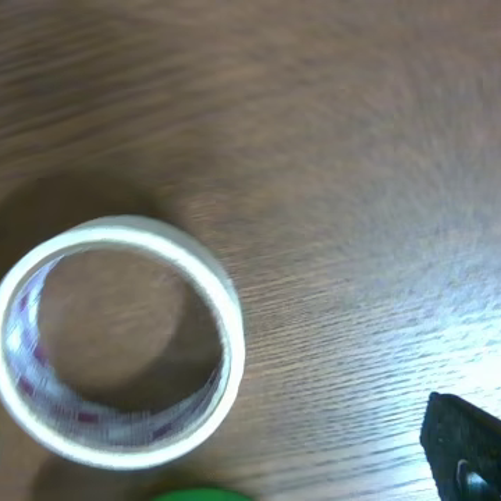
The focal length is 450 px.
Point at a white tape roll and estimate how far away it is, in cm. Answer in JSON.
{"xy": [102, 437], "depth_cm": 17.5}
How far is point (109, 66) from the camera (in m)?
0.161
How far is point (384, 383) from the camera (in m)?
0.182
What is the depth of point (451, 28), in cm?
15.3
